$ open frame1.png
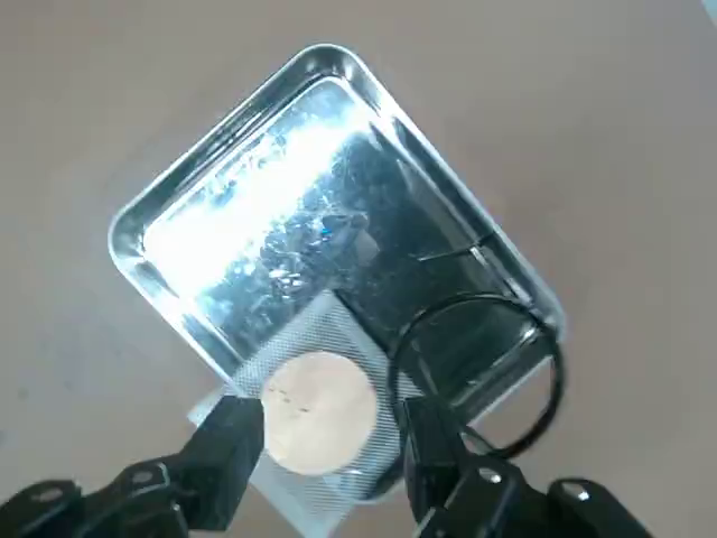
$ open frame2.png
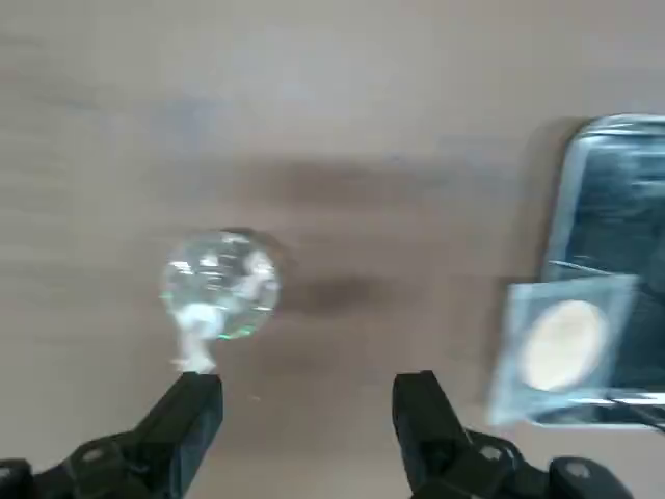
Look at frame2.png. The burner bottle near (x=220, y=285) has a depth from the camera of 13 in.
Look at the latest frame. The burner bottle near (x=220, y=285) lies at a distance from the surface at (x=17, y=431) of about 9 in.
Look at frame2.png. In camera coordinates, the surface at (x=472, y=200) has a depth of 12 in.
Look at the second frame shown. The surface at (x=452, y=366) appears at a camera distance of 14 in.
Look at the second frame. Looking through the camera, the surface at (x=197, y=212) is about 12 in away.
